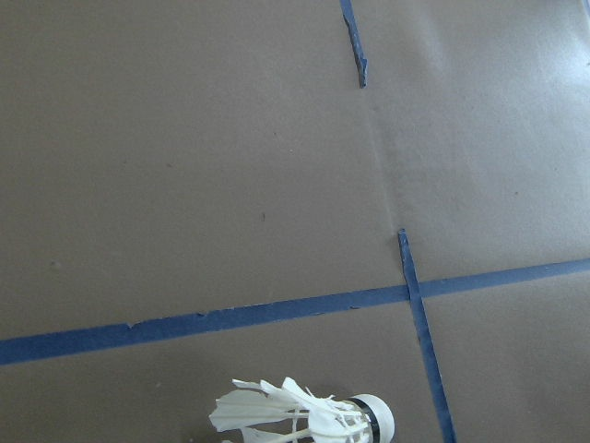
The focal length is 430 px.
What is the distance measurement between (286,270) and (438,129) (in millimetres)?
179

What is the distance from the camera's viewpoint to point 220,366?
0.207 m

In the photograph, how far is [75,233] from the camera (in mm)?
196

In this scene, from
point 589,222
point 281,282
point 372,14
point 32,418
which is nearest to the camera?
point 32,418

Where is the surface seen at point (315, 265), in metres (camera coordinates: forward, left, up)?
(0.247, -0.012, -0.020)

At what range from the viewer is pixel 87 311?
18.9 centimetres

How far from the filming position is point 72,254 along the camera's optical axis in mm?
193

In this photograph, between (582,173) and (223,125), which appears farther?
(582,173)

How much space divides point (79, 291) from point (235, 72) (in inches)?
6.07

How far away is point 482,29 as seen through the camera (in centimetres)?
40.5

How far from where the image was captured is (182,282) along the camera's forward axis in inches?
8.29

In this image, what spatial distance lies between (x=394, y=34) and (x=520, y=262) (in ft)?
0.664

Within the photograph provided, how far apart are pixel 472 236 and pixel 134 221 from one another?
0.231 m

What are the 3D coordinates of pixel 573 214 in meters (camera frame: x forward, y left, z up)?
(0.381, -0.246, 0.013)

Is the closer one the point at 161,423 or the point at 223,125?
the point at 161,423

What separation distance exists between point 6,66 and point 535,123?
0.406m

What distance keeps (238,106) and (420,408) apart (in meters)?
0.206

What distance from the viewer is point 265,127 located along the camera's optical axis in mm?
260

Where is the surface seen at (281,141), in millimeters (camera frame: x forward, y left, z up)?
(263, 8, 53)

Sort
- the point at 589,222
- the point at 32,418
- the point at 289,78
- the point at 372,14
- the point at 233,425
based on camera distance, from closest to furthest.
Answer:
the point at 32,418, the point at 233,425, the point at 289,78, the point at 372,14, the point at 589,222

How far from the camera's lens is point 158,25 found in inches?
9.80

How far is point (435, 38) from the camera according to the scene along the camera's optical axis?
1.204ft

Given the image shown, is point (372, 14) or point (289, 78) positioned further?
point (372, 14)
